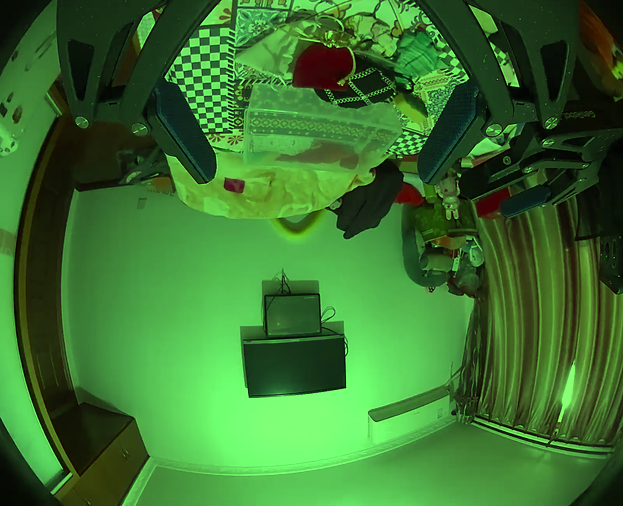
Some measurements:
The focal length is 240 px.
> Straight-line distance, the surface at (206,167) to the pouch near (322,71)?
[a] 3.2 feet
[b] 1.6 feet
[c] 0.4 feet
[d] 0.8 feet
d
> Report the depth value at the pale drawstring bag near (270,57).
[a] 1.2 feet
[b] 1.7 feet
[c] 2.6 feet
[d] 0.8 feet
d
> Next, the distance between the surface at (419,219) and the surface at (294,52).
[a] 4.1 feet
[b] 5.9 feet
b
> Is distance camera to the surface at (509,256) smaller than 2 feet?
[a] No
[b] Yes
a
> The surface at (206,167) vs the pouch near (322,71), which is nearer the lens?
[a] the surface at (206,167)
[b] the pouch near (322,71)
a
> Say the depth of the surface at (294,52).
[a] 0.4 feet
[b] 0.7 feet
b
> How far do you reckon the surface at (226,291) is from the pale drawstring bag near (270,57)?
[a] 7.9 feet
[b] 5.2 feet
b
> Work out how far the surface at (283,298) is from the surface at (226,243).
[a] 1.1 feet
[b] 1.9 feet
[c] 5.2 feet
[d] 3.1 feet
b
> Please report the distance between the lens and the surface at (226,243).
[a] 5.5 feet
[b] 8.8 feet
a
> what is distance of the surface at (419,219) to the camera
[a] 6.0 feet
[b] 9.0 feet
a
